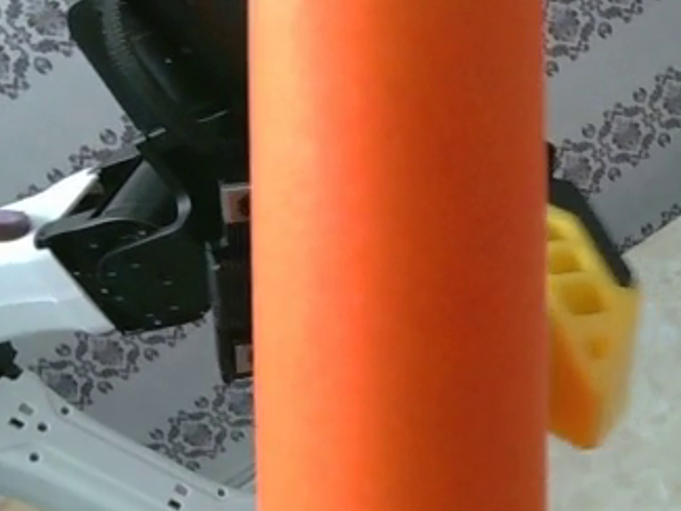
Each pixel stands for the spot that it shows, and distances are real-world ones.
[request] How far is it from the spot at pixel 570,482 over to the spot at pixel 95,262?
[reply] 42.0 centimetres
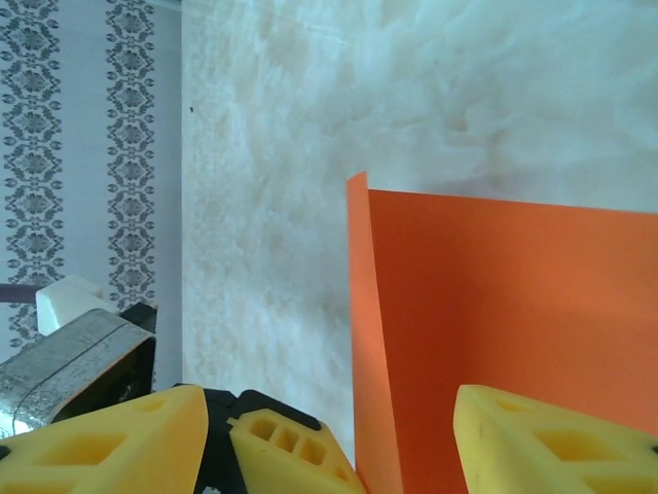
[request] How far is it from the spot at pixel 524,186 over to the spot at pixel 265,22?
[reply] 29.0 centimetres
